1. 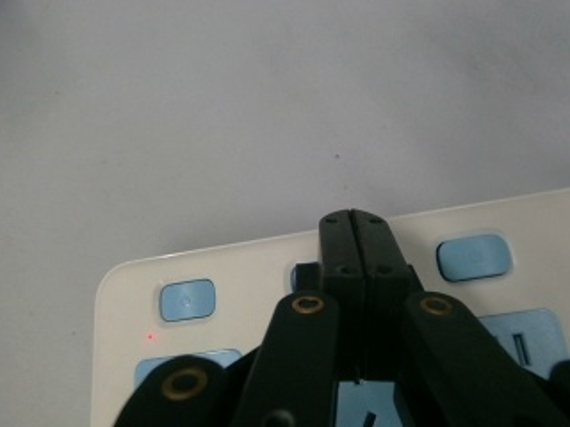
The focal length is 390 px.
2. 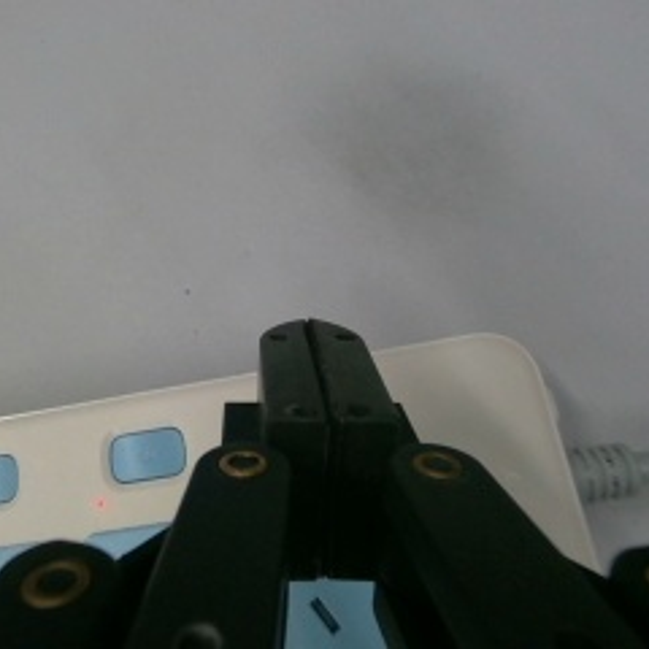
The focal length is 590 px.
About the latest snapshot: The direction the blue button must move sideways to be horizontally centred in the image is right.
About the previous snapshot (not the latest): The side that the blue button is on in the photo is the right.
